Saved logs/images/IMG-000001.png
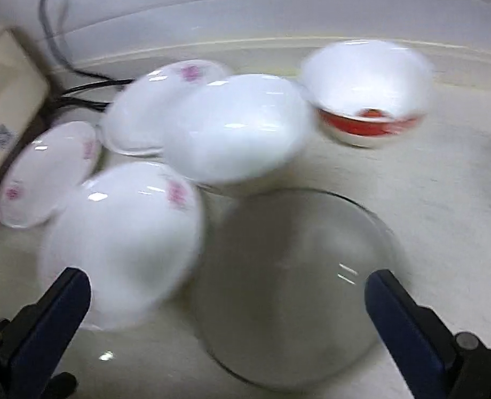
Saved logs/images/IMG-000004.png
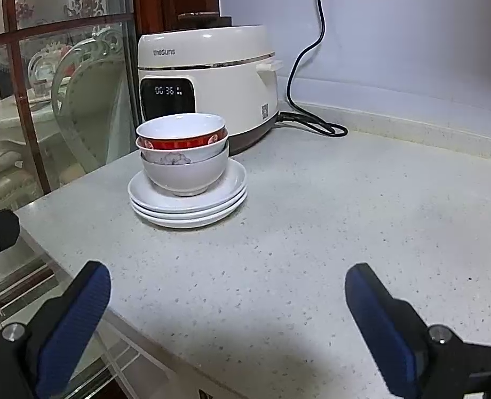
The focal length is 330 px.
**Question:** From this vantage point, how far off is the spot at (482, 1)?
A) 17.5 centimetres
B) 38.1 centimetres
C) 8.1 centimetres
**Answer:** B)

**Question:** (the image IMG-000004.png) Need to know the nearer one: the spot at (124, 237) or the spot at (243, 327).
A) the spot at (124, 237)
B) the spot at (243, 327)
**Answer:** B)

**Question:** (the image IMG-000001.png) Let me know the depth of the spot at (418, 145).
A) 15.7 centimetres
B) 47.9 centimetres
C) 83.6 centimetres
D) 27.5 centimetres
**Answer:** D)

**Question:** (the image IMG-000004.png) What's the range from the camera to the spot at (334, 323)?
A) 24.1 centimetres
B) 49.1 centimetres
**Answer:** A)

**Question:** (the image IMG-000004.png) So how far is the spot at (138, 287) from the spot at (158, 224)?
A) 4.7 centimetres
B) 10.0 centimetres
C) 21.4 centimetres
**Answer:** B)

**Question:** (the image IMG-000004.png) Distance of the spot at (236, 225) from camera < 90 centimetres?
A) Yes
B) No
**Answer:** A)

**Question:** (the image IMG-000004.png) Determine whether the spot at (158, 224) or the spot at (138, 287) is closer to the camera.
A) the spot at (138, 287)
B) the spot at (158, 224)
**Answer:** A)

